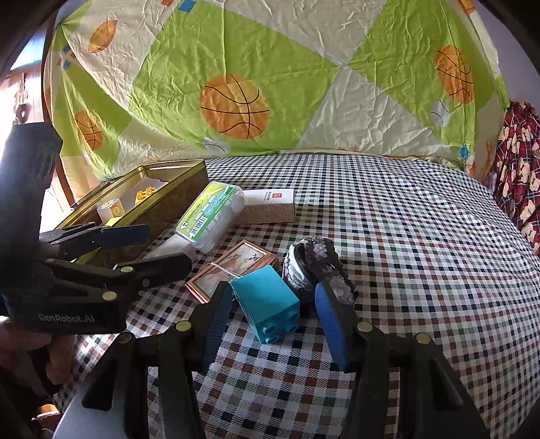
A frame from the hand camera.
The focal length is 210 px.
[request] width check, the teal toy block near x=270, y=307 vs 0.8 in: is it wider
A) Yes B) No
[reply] A
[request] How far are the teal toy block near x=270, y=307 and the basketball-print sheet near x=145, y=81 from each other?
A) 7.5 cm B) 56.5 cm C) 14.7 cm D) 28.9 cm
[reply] B
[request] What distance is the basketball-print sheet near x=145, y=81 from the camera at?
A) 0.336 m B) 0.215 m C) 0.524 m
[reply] A
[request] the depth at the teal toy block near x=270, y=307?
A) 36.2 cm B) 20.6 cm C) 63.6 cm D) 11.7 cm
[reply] D
